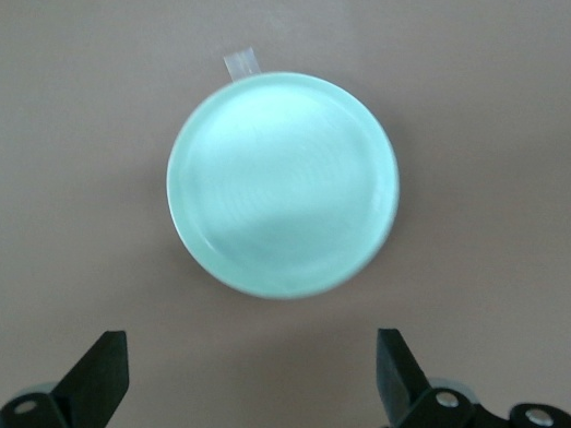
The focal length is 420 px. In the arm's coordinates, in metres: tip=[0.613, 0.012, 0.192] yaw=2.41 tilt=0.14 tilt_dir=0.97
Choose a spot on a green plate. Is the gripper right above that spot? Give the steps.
Green plate: pixel (283, 177)
Going straight down, the gripper lands at: (261, 202)
Gap right in the picture: about 0.019 m
Gap up in the picture: about 0.021 m
Picture right, in the arm's axes = (cos(yaw), sin(yaw)) = (cos(2.41), sin(2.41)) = (-0.744, 0.668)
Picture up, in the arm's axes = (-sin(yaw), cos(yaw)) = (-0.668, -0.744)
Move = gap right * picture right + gap up * picture up = 0.019 * (-0.744, 0.668) + 0.021 * (-0.668, -0.744) = (-0.028, -0.003) m
Target = tip + move = (0.613, 0.012) + (-0.028, -0.003) = (0.585, 0.009) m
Distance to move = sqrt((-0.028)^2 + (-0.003)^2) = 0.028 m
Lined up (within 0.02 m)? 0.028 >= 0.02, so no
